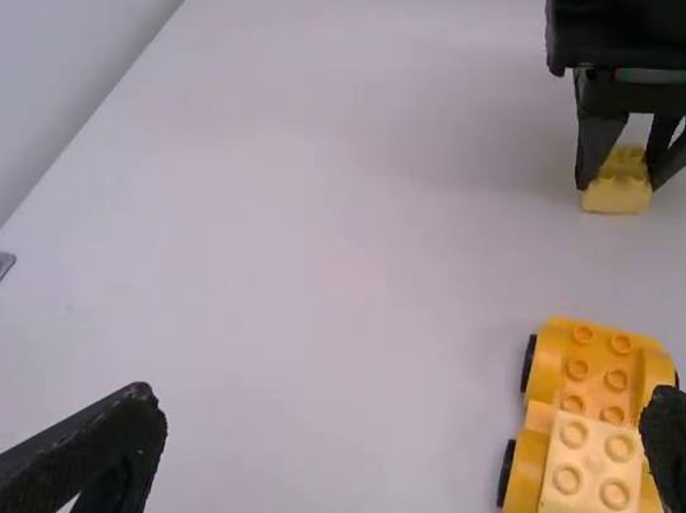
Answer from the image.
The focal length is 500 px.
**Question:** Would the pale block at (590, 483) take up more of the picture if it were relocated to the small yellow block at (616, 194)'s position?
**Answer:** No.

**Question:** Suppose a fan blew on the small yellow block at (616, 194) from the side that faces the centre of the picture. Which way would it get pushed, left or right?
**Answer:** Right.

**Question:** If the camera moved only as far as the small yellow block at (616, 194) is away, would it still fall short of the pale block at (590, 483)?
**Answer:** No.

